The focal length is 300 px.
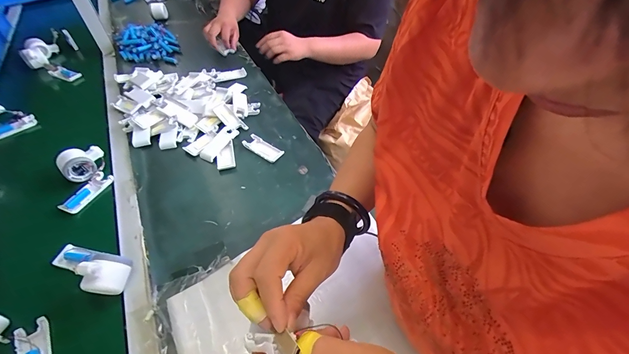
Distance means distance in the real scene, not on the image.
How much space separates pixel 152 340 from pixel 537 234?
50.8cm

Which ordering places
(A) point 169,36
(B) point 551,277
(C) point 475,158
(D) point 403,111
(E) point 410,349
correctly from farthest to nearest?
(A) point 169,36, (E) point 410,349, (D) point 403,111, (C) point 475,158, (B) point 551,277

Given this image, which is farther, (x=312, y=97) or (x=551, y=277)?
(x=312, y=97)

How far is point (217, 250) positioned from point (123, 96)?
0.54 meters

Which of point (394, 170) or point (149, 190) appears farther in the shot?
point (149, 190)

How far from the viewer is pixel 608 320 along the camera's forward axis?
146 millimetres

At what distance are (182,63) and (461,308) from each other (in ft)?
3.51

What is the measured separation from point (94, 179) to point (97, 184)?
0.060 feet

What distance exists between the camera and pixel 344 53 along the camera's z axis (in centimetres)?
109.2

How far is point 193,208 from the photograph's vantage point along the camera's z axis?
61.6 centimetres

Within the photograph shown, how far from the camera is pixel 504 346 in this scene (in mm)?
206

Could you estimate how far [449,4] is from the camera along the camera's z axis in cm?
22.5

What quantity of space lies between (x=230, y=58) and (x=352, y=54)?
437 mm

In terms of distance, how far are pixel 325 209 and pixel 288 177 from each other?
346 mm

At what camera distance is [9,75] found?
895mm

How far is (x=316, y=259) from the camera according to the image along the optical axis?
0.27 meters

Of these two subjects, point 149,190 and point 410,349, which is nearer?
point 410,349

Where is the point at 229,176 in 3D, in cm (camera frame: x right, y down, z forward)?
(-19.0, -0.1, 67.2)

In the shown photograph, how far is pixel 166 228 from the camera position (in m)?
0.58

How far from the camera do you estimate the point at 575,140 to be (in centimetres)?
15.9

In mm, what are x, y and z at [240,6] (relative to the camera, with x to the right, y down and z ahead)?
(-282, -646, 1150)

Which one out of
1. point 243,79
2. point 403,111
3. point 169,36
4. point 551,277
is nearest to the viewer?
point 551,277

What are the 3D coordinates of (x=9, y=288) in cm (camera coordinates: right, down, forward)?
(-64.7, 23.7, 64.3)
